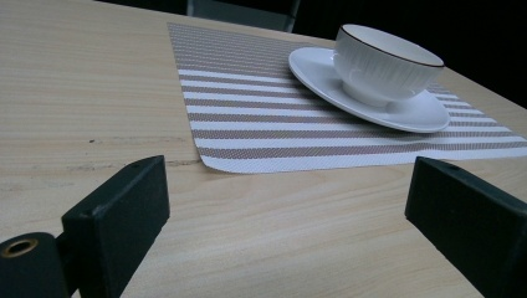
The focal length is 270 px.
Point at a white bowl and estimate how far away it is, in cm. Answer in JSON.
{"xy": [387, 68], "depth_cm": 25.4}
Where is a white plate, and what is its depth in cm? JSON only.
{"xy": [418, 114], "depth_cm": 31.0}
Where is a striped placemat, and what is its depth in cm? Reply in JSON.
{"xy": [267, 128], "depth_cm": 22.8}
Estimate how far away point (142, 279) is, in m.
0.11
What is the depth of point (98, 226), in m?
0.06
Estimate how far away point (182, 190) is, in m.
0.15
